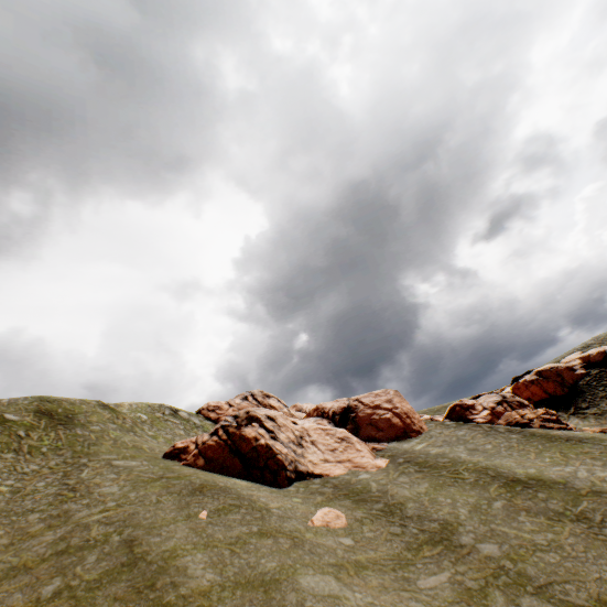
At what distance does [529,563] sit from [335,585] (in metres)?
8.59

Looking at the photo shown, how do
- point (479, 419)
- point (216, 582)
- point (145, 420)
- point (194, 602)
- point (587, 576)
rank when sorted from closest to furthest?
point (194, 602)
point (216, 582)
point (587, 576)
point (479, 419)
point (145, 420)

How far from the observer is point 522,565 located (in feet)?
49.5

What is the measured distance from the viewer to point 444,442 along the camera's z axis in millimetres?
31119

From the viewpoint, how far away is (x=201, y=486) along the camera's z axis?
22310 millimetres

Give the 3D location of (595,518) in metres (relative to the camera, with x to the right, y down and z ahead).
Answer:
(14.23, 10.64, 17.62)

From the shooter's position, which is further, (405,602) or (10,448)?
(10,448)

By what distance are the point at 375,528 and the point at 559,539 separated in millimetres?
8385

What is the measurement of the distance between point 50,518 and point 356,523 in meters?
17.5

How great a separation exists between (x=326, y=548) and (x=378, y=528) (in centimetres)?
380

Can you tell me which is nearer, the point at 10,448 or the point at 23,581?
the point at 23,581

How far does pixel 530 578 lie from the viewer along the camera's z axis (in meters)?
14.3

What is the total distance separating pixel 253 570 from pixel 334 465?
49.9 ft

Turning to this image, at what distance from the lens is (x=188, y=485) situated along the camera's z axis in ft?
73.9

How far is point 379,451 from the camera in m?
31.2

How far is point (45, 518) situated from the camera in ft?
61.9

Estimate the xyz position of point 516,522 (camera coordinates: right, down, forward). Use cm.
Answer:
(1074, 1127, 1805)

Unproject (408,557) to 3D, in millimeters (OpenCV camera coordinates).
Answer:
(4882, 12093, 16351)

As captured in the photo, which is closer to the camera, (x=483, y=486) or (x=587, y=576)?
(x=587, y=576)

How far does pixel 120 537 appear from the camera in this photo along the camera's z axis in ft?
53.4

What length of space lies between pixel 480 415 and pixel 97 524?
3813cm

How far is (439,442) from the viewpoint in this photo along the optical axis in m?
31.4

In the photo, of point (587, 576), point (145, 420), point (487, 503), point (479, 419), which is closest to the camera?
point (587, 576)
